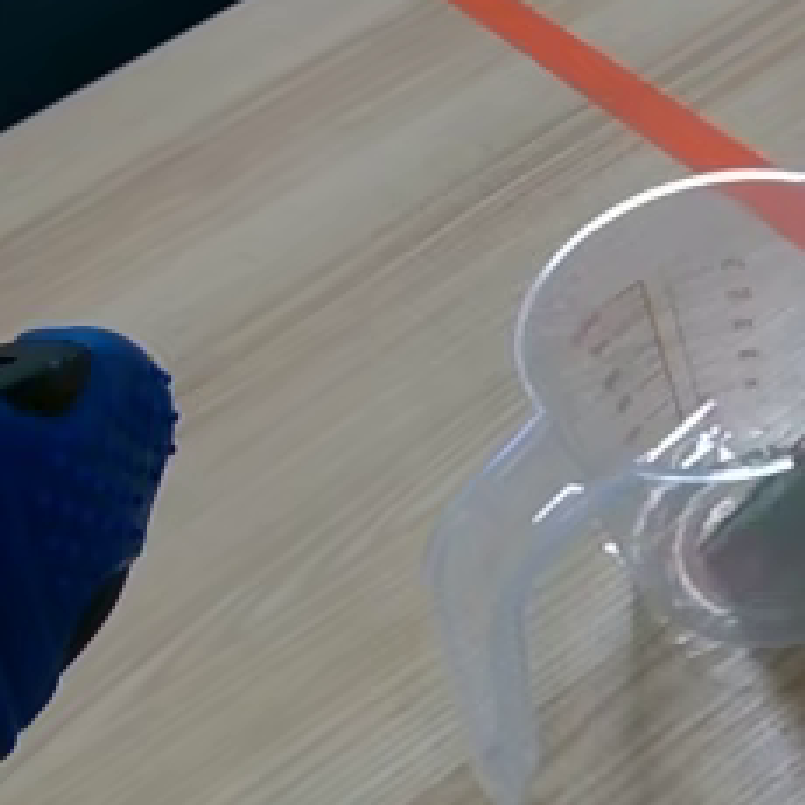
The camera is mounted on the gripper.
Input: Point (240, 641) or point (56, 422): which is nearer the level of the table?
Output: point (240, 641)
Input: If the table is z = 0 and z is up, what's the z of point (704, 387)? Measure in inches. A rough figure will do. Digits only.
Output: 1
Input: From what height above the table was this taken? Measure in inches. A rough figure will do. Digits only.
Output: 12
